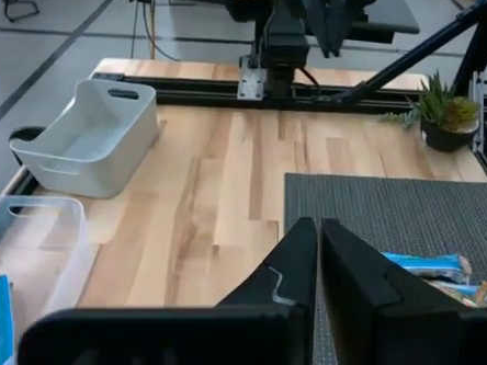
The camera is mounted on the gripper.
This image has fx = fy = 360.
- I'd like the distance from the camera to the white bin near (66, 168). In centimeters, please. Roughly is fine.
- 47 cm
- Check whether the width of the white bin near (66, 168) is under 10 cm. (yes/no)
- No
